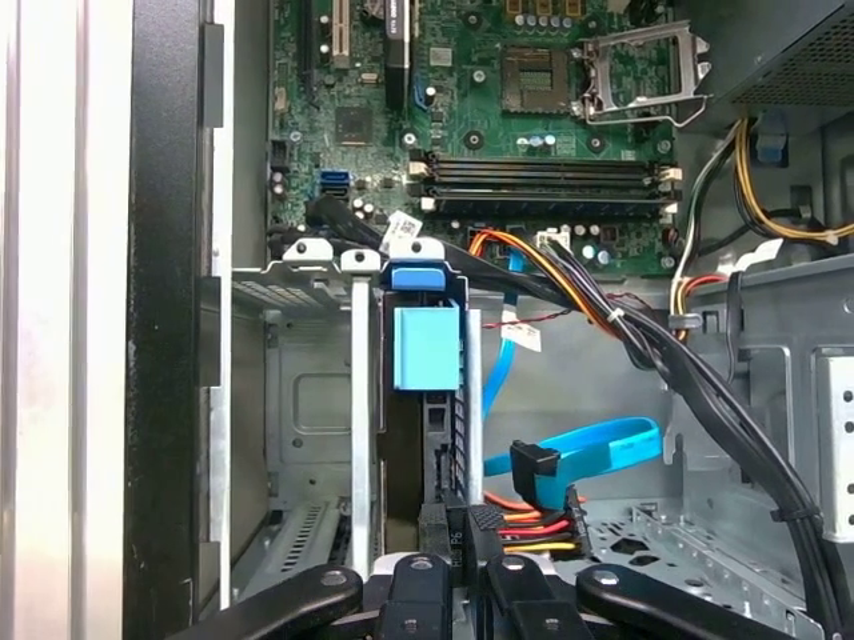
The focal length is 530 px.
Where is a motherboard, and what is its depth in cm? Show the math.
Location: (434, 110)
Endpoints: (271, 137), (671, 137)
Span in pixels = 671 - 271 = 400 px
Real span ≈ 24.1 cm
Depth = focal length * real span / span in pixels = 530 * 24.1 / 400 = 31.9 cm
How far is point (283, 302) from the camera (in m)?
0.271
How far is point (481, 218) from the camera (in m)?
0.304
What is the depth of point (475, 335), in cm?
17.9
